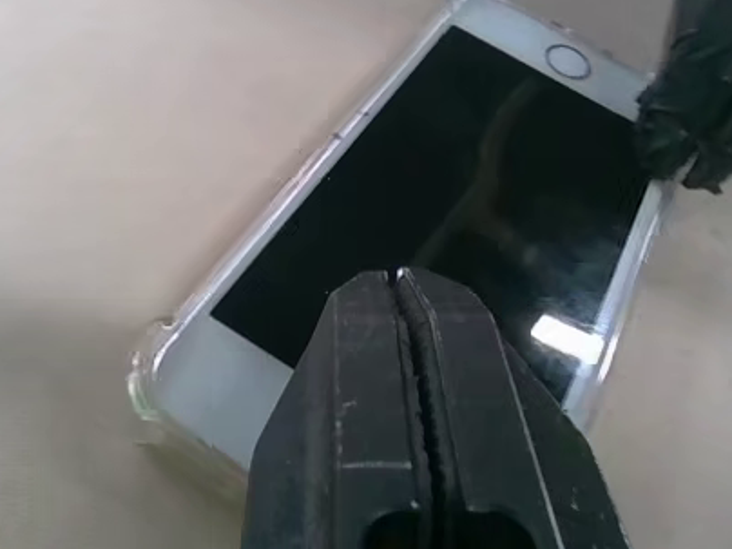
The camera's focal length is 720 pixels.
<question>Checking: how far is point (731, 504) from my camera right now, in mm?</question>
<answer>111 millimeters</answer>
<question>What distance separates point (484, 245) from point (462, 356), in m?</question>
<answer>0.057 meters</answer>
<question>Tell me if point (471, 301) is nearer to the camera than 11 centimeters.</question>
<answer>Yes</answer>
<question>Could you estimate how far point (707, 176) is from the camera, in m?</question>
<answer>0.131 meters</answer>
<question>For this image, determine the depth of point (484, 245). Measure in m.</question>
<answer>0.125 meters</answer>
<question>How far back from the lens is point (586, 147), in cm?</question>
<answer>13.8 centimeters</answer>
